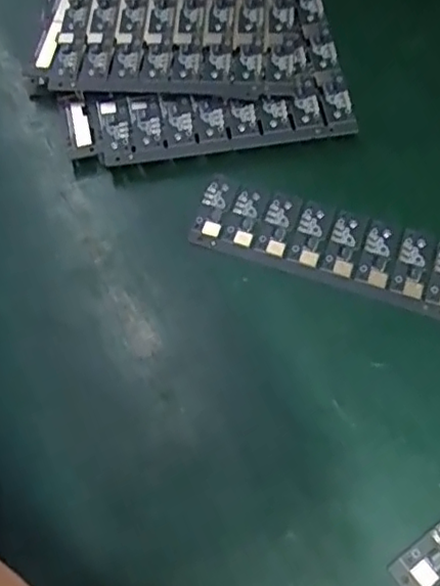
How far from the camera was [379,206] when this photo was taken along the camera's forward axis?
0.238 meters

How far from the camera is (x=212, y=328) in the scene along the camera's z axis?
0.729 feet

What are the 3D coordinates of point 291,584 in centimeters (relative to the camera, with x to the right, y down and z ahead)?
(2.1, 8.5, 19.4)

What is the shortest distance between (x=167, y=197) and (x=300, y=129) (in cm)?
5.7

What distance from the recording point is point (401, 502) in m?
0.201

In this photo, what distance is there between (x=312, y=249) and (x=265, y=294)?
0.024m

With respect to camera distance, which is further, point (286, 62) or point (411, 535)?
point (286, 62)

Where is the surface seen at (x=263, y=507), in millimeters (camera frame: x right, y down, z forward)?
(13, 66, 202)

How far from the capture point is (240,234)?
235 millimetres

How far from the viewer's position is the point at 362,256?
23.1 cm

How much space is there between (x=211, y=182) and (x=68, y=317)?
7.3 centimetres

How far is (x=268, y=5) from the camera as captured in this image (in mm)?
264

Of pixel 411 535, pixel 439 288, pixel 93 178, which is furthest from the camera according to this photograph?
pixel 93 178

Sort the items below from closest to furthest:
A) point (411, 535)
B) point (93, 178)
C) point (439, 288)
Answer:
point (411, 535)
point (439, 288)
point (93, 178)

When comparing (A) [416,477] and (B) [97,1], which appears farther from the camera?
(B) [97,1]

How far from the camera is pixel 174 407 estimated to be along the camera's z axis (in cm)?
21.2

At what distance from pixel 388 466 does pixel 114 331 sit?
99mm

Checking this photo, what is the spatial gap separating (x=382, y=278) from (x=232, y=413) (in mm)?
71

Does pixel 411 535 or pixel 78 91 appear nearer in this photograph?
pixel 411 535

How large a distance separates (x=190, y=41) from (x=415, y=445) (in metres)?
0.174

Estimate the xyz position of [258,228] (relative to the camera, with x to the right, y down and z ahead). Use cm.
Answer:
(1.4, -2.4, 23.6)

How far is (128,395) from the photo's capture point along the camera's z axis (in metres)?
0.215

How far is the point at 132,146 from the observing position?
24.4cm
